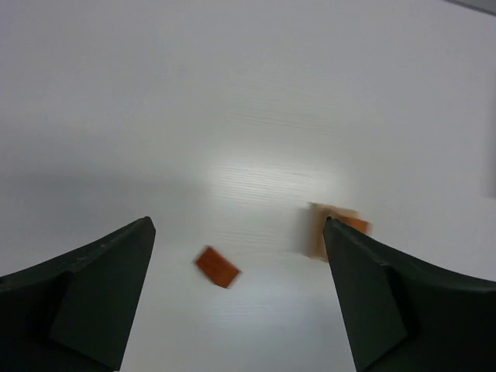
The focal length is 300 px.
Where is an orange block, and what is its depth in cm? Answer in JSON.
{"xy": [219, 270], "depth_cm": 39.4}
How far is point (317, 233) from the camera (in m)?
0.426
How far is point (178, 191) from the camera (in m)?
0.380
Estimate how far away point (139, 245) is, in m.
0.131
